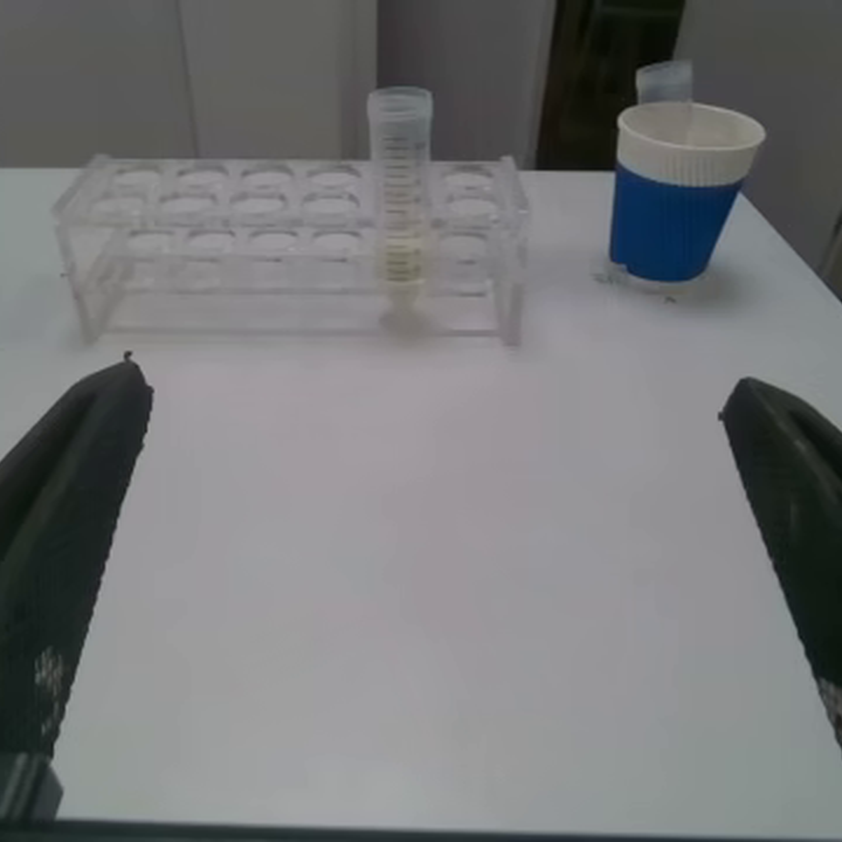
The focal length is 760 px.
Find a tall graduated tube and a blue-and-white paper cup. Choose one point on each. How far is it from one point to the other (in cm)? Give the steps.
Tall graduated tube: pixel (396, 104), depth ~ 36.0 cm
Blue-and-white paper cup: pixel (663, 260), depth ~ 44.2 cm
Gap in the image plane ~ 16.8 cm
Depth gap = 44.2 - 36.0 = 8.2 cm
Straight-line distance = sqrt(gap in the image plane**2 + depth gap**2) = sqrt(16.8**2 + 8.2**2) = 18.7 cm
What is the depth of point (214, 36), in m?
1.191
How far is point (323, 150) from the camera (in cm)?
112.8
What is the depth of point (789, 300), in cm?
44.9
